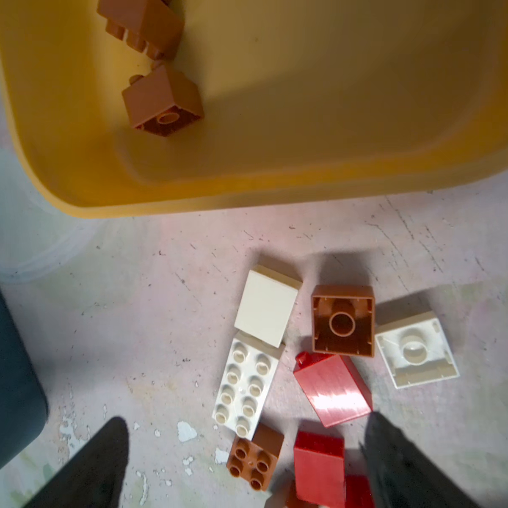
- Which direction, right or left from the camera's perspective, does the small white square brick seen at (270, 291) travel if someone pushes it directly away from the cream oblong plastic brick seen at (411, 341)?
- Left
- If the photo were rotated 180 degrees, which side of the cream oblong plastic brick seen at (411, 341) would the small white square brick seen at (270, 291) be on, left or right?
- Right
